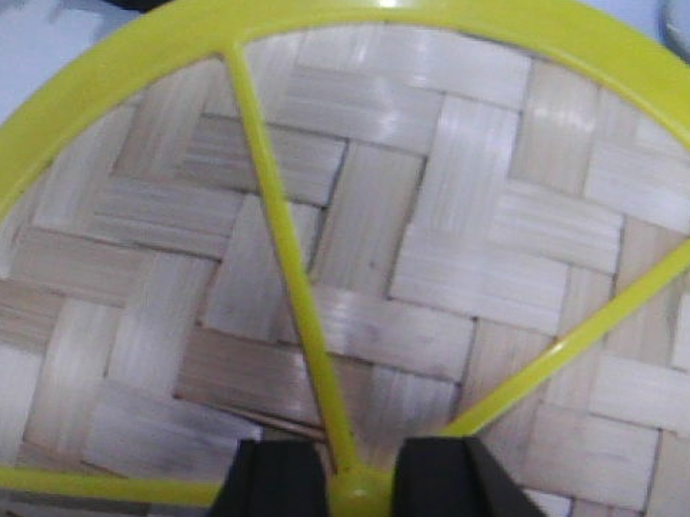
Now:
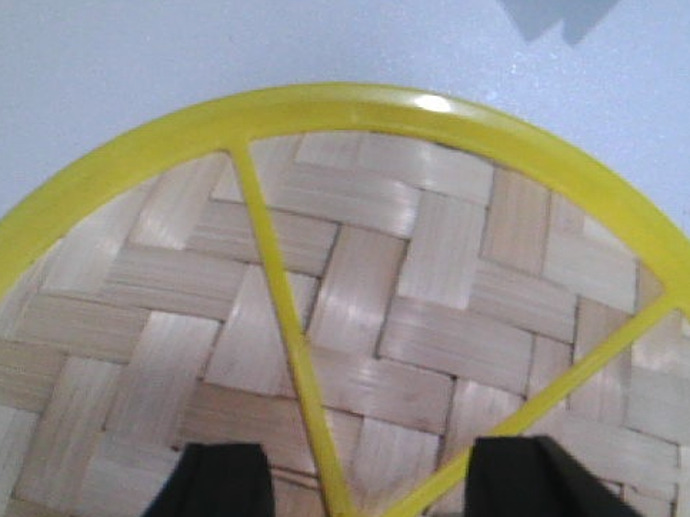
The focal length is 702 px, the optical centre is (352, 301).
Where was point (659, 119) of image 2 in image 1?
hidden
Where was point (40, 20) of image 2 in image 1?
out of view
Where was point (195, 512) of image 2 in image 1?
on the gripper
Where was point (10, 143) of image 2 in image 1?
out of view
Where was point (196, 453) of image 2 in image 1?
on the gripper
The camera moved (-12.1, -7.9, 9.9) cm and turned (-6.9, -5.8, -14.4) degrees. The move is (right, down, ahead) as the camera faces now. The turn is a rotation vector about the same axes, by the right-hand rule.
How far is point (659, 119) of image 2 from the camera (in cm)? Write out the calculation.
In image 1: hidden, so can't triangulate
Depth ≈ 32.9 cm
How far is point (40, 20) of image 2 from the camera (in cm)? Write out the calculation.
In image 1: out of view, so can't triangulate
Depth ≈ 33.5 cm
